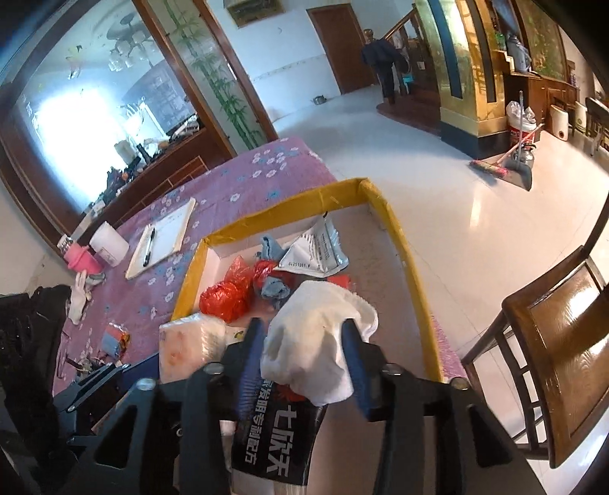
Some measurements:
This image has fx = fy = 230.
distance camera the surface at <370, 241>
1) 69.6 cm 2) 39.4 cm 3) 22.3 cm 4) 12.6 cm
3)
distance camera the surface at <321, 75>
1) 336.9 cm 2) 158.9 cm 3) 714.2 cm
1)
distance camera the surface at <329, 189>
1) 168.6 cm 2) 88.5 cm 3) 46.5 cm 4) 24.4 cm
4)
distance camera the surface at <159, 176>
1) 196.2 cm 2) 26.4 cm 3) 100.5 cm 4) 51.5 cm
3)
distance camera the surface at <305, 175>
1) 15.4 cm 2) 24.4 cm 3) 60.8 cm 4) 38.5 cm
4)
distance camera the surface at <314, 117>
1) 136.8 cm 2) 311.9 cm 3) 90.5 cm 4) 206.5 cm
2)
